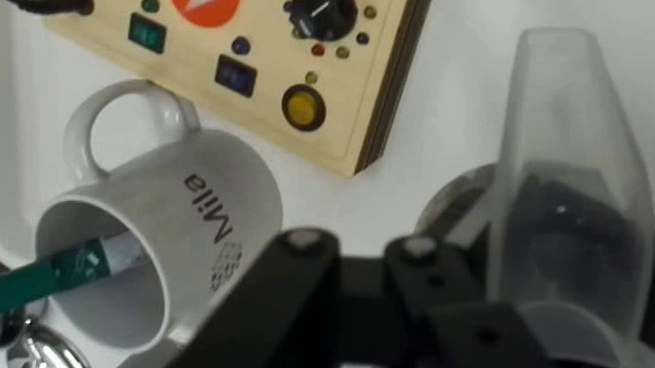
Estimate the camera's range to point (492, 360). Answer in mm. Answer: 92 millimetres
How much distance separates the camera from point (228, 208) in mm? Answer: 389 millimetres
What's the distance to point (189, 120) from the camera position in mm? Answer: 425 millimetres
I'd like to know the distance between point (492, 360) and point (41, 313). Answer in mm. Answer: 550 millimetres
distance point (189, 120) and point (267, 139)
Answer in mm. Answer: 68 millimetres
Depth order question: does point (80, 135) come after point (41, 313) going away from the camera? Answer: no
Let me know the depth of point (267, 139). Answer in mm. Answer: 377 millimetres
